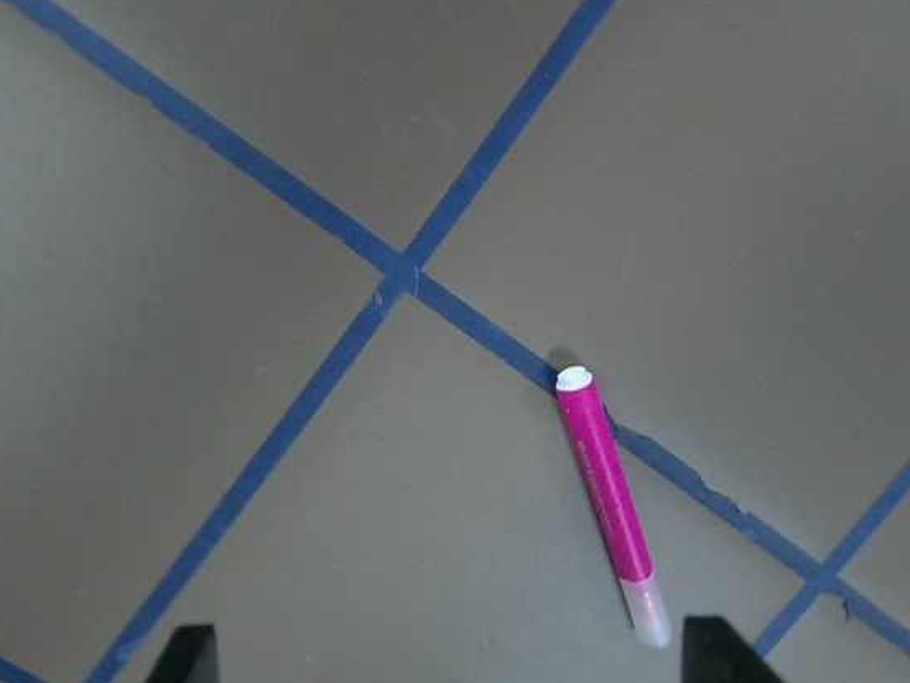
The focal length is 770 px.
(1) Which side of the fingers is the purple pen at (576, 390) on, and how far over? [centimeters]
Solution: right 6.2
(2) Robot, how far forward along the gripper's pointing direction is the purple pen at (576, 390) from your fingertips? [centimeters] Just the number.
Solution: 14.8
